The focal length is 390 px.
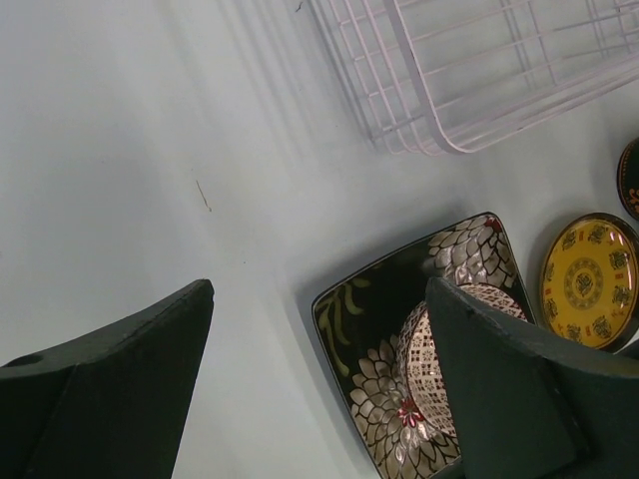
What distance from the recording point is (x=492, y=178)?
1.227 ft

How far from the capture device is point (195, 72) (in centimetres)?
28.9

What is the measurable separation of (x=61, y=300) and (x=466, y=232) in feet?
1.05

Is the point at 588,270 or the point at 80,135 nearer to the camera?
the point at 80,135

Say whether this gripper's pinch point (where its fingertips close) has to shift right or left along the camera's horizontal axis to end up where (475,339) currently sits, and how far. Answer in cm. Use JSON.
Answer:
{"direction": "right", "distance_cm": 4.1}

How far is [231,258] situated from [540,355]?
255mm

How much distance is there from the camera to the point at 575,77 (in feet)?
1.31

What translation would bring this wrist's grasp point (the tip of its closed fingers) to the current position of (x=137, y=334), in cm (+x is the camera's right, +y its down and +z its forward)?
(-4.3, 0.5, -5.6)

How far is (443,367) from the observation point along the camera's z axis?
0.13m

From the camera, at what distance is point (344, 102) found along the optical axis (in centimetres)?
32.5

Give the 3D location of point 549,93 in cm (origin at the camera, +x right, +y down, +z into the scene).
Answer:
(22.9, -15.1, 39.1)

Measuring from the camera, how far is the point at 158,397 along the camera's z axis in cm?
10.3

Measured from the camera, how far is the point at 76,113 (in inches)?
10.49

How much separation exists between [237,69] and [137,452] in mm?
276

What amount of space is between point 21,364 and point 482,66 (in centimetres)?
40.6

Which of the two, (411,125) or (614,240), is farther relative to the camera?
(614,240)

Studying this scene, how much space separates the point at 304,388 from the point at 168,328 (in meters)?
0.24

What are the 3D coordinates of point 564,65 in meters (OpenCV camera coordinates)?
(0.247, -0.181, 0.395)

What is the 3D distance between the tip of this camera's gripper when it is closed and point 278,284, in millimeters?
169

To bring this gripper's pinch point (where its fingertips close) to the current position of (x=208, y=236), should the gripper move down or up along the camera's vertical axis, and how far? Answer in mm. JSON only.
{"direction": "up", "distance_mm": 23}

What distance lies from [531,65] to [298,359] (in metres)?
0.36

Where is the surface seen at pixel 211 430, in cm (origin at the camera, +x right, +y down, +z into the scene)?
(-8.7, 14.7, 30.2)

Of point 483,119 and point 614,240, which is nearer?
point 483,119

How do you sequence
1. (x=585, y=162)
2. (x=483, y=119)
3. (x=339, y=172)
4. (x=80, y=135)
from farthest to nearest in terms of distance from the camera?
(x=585, y=162)
(x=483, y=119)
(x=339, y=172)
(x=80, y=135)

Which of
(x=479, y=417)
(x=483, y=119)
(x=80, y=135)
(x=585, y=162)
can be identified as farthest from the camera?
(x=585, y=162)

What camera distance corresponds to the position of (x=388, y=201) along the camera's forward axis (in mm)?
342

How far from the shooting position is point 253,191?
30.5cm
